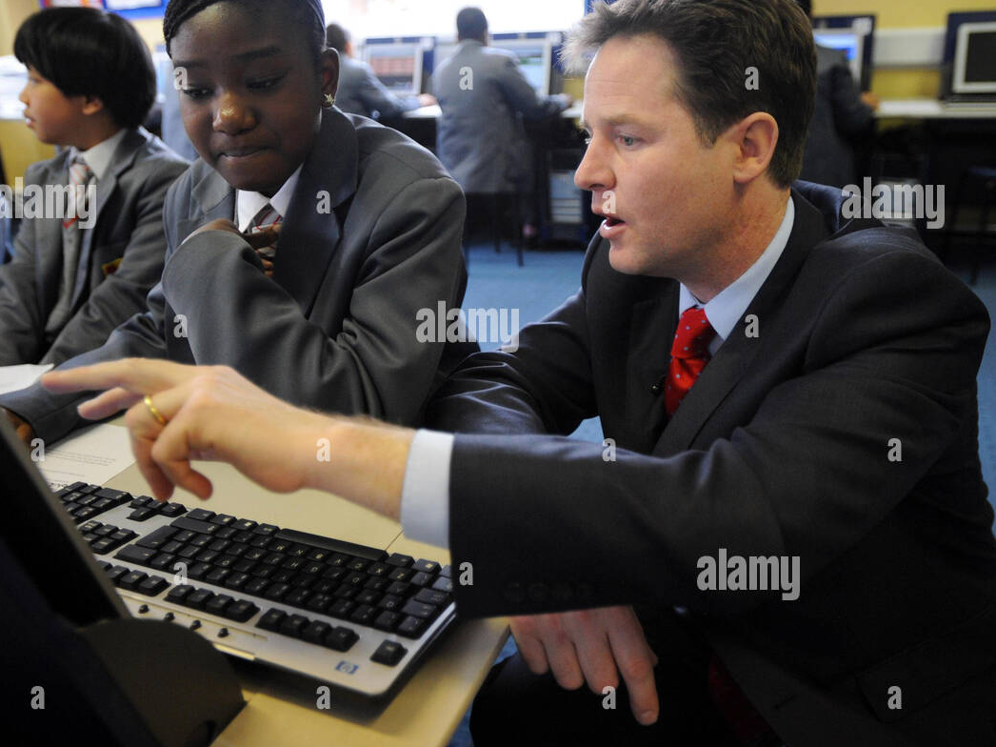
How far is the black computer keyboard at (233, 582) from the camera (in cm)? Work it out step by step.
Edge pixels: (78, 529), (456, 615)
Real size ~ 34.6 cm
Apparent size = sqrt((456 - 78)**2 + (615 - 529)**2) = 388 px
Focal length ~ 810 px
Distance from the camera = focal length * real size / apparent size = 810 * 34.6 / 388 = 72.2 cm
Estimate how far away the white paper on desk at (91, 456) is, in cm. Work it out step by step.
Edge pixels: (47, 482), (128, 439)
Real size ~ 12.3 cm
Apparent size = sqrt((128 - 47)**2 + (482 - 439)**2) = 92 px
Distance from the camera = focal length * real size / apparent size = 810 * 12.3 / 92 = 108.3 cm
